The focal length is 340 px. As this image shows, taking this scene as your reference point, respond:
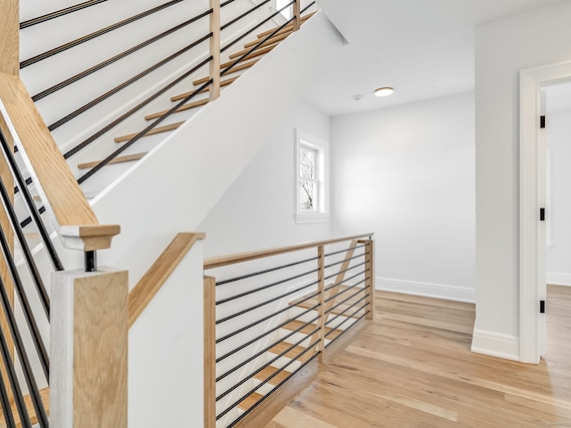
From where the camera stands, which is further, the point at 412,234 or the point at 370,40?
the point at 412,234

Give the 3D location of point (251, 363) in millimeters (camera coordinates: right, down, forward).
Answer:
(-361, 1561, 3507)

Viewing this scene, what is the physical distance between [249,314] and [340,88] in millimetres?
2830

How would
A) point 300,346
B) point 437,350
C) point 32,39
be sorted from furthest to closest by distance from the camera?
point 300,346
point 437,350
point 32,39

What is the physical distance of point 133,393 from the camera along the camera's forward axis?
115cm

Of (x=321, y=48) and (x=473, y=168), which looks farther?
(x=473, y=168)

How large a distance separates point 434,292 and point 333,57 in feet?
10.5

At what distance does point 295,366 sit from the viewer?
320 cm

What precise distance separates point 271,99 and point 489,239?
6.41 feet

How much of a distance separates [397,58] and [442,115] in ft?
4.83

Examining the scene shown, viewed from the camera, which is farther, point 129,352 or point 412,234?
point 412,234

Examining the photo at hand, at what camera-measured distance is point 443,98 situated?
4.40m

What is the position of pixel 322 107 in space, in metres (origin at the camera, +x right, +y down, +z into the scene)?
(0.52, -1.52, 4.83)

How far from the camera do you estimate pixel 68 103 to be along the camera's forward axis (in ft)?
6.95

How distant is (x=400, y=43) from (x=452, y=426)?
2886 millimetres

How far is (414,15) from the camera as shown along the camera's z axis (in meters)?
2.59

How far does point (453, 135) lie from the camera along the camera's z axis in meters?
4.36

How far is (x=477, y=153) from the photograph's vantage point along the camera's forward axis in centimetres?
268

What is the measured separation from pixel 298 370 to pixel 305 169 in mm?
3101

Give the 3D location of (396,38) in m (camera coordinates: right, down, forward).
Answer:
(0.95, -1.50, 2.92)

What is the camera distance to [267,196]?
12.7ft

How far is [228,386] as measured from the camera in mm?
3390

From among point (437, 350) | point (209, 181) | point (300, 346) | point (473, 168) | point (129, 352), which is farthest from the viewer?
point (473, 168)
